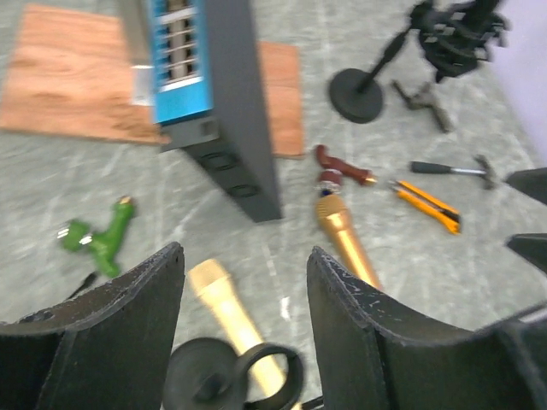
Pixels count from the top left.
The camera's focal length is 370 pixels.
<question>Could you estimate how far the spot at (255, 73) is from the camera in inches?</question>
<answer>20.4</answer>
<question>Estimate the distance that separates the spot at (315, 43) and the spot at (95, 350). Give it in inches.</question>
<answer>28.2</answer>
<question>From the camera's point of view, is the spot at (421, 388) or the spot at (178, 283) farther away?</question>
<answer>spot at (178, 283)</answer>
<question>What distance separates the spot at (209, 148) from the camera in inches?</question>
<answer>11.7</answer>
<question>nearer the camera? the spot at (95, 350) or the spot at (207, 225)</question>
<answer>spot at (95, 350)</answer>
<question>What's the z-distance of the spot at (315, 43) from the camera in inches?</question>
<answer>27.3</answer>
